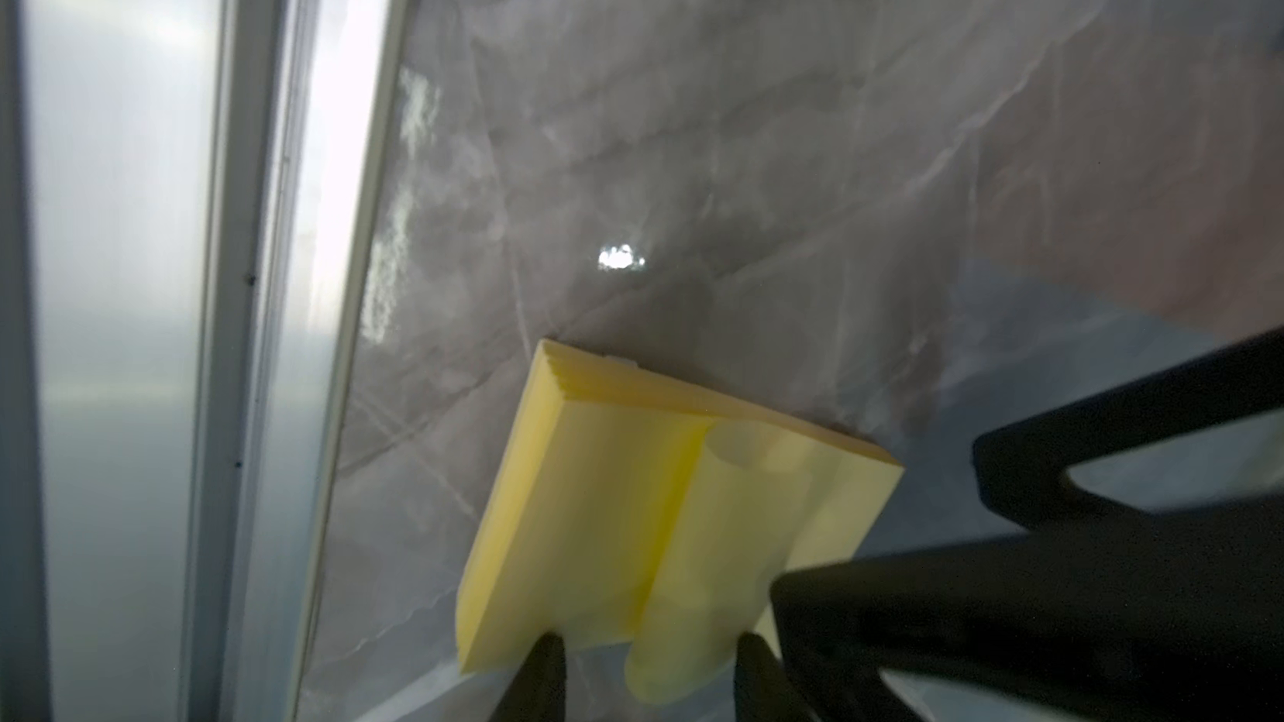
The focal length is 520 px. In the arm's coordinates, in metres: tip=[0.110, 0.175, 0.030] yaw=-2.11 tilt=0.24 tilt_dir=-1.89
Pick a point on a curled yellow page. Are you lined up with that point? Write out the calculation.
Curled yellow page: at (721, 555)
Where the gripper would land: (648, 634)
Offset right in the picture ≈ 0.013 m
Offset up in the picture ≈ 0.019 m
Picture right, in the arm's axes = (cos(yaw), sin(yaw)) = (cos(-2.11), sin(-2.11)) = (-0.513, -0.858)
Picture up, in the arm's axes = (-sin(yaw), cos(yaw)) = (0.858, -0.513)
Move = offset right * picture right + offset up * picture up = 0.013 * (-0.513, -0.858) + 0.019 * (0.858, -0.513) = (0.010, -0.021) m
New position = tip + move = (0.110, 0.175) + (0.010, -0.021) = (0.120, 0.154) m
Distance to move = sqrt(0.010^2 + (-0.021)^2) = 0.023 m
Lined up (within 0.02 m)? 0.023 >= 0.02, so no
